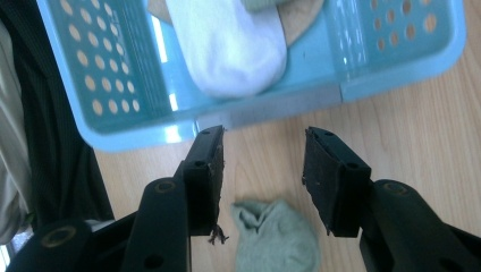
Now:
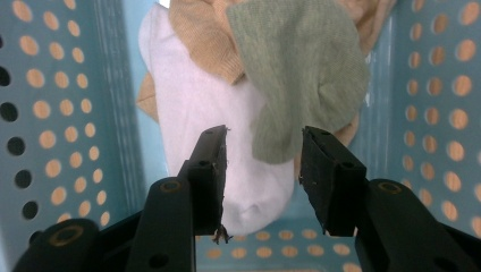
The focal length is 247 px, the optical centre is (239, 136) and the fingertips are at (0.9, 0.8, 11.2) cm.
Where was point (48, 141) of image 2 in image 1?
[75, 35]
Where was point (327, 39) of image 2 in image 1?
out of view
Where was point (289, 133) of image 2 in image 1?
out of view
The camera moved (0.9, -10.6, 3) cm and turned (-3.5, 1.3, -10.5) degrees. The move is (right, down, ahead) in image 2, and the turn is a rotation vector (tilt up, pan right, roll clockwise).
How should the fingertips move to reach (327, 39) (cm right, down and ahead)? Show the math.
In image 1: out of view, so can't triangulate
Estimated depth ≈ 11.8 cm
Right of the camera = (x - centre x) * depth / focal length = (327 - 239) * 11.8 / 247 = 4.2 cm
Down from the camera = (y - centre y) * depth / focal length = (39 - 136) * 11.8 / 247 = -4.6 cm
Offset = (right, down, depth) - fingertips = (4.2, -4.6, 11.8) - (0.9, 0.8, 11.2) = (3.3, -5.4, 0.6) cm
Would the fingertips close on that exact spot? no
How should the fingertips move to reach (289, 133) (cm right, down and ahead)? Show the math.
In image 1: out of view, so can't triangulate
Estimated depth ≈ 11.8 cm
Right of the camera = (x - centre x) * depth / focal length = (289 - 239) * 11.8 / 247 = 2.4 cm
Down from the camera = (y - centre y) * depth / focal length = (133 - 136) * 11.8 / 247 = -0.1 cm
Offset = (right, down, depth) - fingertips = (2.4, -0.1, 11.8) - (0.9, 0.8, 11.2) = (1.5, -0.9, 0.6) cm
Would the fingertips close on that exact spot? maybe
